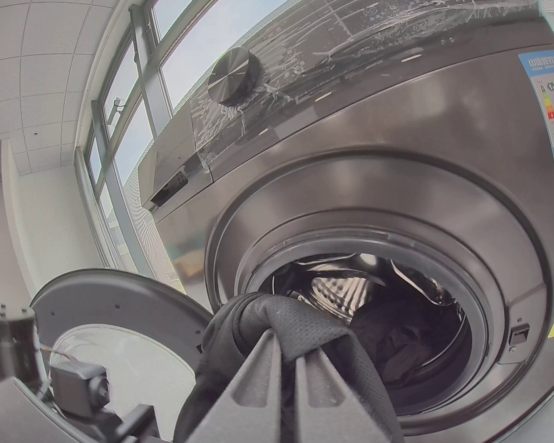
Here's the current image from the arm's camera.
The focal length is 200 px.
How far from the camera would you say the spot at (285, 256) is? 21.3cm
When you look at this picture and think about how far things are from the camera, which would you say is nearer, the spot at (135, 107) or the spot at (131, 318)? the spot at (131, 318)
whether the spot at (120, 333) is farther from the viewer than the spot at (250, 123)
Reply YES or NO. YES
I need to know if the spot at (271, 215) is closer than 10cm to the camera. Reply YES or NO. NO
